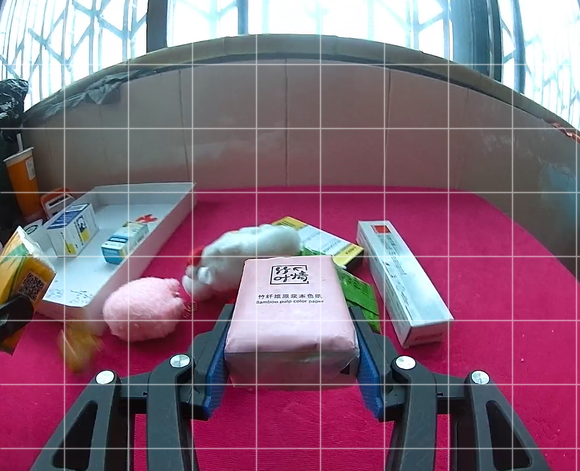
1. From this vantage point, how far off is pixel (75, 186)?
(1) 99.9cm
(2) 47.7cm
2
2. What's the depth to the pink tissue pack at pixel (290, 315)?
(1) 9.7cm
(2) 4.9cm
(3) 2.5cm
1
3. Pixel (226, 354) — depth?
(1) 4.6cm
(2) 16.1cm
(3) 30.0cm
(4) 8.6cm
4
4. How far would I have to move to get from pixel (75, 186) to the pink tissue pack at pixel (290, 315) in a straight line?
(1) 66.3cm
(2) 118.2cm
1
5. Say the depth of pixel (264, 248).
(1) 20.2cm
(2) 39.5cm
1
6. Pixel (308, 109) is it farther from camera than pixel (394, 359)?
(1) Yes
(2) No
1
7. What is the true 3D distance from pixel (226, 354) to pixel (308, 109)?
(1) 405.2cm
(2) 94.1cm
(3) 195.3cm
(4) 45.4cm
4
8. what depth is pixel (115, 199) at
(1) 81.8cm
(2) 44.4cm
2
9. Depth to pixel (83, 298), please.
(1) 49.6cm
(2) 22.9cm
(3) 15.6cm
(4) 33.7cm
2
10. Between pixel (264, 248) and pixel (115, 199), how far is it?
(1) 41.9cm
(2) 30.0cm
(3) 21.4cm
1
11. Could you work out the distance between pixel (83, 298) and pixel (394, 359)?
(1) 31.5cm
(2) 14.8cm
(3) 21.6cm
1
